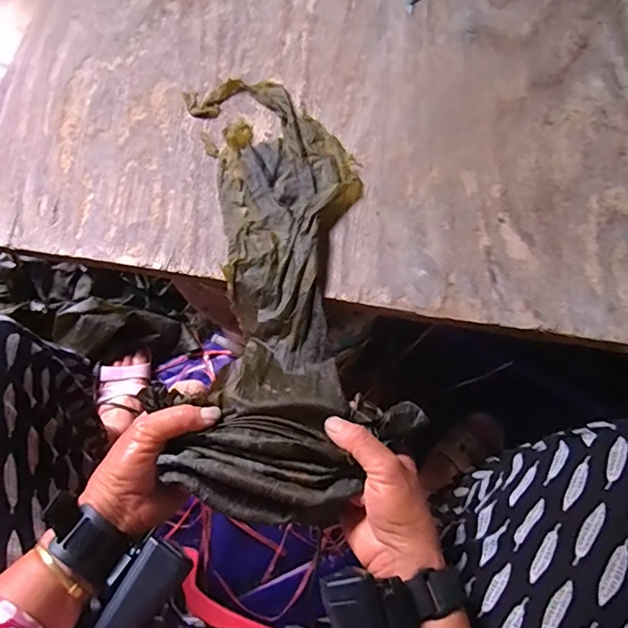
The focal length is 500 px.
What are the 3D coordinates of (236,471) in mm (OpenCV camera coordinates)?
(-57, 114, 356)

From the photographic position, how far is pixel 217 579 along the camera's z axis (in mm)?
709

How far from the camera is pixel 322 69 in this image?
1.732 ft

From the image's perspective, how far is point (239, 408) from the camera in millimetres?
379

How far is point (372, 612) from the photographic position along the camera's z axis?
0.308 meters

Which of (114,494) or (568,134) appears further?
(568,134)

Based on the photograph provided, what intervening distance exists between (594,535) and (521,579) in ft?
0.185

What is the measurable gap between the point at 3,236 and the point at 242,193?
23.3 centimetres

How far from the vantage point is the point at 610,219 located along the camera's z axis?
46.9 centimetres

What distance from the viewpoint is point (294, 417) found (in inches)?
15.19

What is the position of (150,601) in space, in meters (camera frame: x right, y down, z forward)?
(-0.110, 0.192, 0.323)

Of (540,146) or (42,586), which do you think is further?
(540,146)

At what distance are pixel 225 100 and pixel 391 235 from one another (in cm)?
22.6

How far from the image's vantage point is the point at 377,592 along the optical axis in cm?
31.1

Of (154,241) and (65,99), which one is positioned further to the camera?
(65,99)

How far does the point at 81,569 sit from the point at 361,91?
0.490m

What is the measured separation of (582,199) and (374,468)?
0.317 metres

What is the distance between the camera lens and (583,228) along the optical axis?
46.4 cm

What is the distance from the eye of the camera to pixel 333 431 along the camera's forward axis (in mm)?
380

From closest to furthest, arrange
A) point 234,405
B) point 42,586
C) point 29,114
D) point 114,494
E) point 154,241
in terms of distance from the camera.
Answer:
point 42,586 → point 114,494 → point 234,405 → point 154,241 → point 29,114

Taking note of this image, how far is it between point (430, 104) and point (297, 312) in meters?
0.262

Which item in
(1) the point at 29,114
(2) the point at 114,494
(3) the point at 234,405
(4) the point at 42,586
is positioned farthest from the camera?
(1) the point at 29,114

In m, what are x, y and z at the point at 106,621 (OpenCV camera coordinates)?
(-0.137, 0.202, 0.315)
